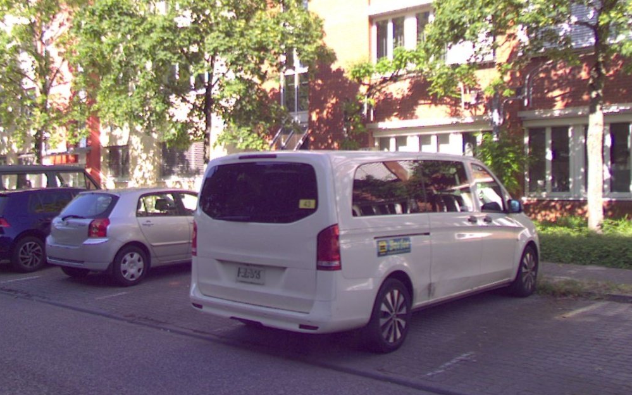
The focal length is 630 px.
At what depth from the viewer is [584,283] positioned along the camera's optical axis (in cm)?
909

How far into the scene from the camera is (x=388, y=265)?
5.72 m

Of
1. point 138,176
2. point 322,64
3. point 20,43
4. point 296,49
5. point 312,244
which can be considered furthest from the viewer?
point 138,176

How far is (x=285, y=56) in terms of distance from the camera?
15.1 meters

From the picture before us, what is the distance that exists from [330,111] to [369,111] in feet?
6.82

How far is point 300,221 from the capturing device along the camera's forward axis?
5.35 meters

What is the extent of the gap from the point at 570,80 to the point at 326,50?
629 centimetres

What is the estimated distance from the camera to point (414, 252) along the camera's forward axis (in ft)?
19.9

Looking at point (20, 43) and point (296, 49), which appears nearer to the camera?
point (296, 49)

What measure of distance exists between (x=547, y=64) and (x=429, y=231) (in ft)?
36.0

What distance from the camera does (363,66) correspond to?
18.1 m

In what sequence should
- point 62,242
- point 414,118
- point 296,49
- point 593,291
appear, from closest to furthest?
1. point 593,291
2. point 62,242
3. point 296,49
4. point 414,118

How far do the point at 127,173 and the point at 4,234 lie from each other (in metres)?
17.4

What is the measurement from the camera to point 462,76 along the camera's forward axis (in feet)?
47.9

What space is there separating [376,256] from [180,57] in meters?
10.4

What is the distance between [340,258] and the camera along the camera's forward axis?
17.1ft

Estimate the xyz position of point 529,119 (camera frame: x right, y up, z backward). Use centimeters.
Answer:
(556, 199, -1708)

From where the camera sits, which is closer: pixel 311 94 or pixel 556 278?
pixel 556 278

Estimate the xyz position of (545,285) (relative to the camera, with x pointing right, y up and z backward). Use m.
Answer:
(3.03, -1.13, -8.78)

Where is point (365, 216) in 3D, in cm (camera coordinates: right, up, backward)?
(42, -15, -552)

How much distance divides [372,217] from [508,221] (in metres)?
3.03

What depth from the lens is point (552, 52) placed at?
13.5 meters
